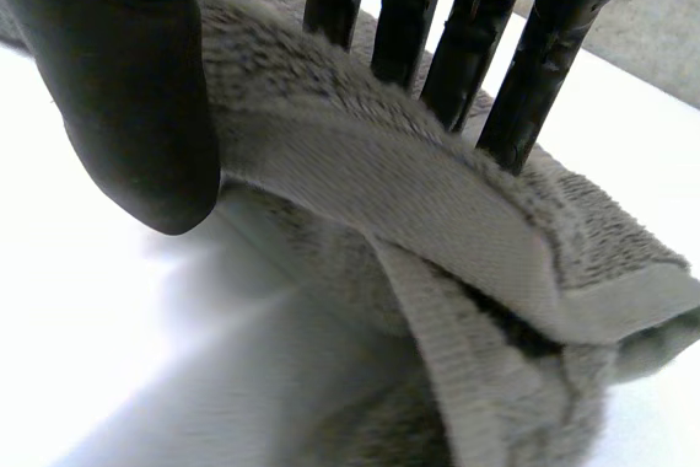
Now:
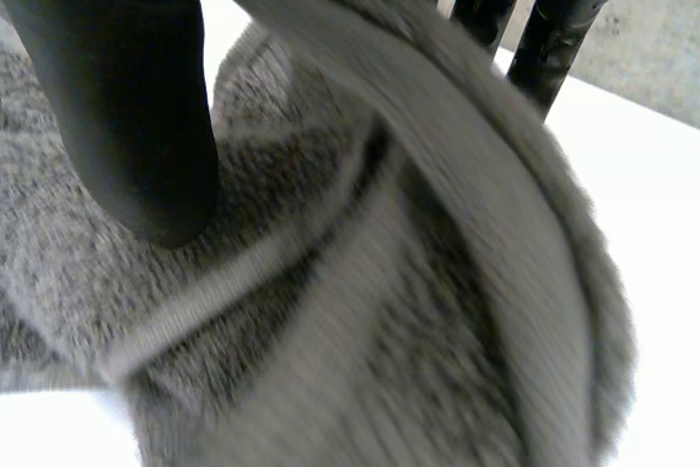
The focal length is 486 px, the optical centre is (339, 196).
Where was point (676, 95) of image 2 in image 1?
[684, 72]
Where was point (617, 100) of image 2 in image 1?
[620, 73]
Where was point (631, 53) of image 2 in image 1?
[642, 23]
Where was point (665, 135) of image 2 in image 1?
[667, 114]
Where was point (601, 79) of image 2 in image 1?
[606, 49]
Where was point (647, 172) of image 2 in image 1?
[643, 148]
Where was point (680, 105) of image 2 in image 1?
[688, 84]
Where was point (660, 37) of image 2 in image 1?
[675, 6]
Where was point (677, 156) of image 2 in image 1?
[677, 136]
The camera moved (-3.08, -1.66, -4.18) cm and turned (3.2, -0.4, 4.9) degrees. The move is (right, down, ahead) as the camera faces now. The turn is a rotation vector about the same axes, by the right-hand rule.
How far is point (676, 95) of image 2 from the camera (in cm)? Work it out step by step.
In image 1: (684, 72)
Lens distortion: small
Corrected for the turn = (684, 72) rotated by (-3.2, 0.4, -4.9) degrees = (674, 71)
Parallax in y = 71 - 95 = -24 px
Pixels from centre = 71 - 196 = -125 px
Depth = (focal length * move down - pixels from centre * move ahead) / parallax = (486 * (-1.66) - (-125) * (-4.18)) / (-24) = (-806.76 - 522.5) / (-24) = -1329.26 / (-24) = 55.4 cm
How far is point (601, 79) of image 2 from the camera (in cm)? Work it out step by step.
In image 1: (606, 49)
Lens distortion: small
Corrected for the turn = (606, 49) rotated by (-3.2, 0.4, -4.9) degrees = (594, 56)
Parallax in y = 56 - 79 = -23 px
Pixels from centre = 56 - 196 = -140 px
Depth = (focal length * move down - pixels from centre * move ahead) / parallax = (486 * (-1.66) - (-140) * (-4.18)) / (-23) = (-806.76 - 585.2) / (-23) = -1391.96 / (-23) = 60.5 cm
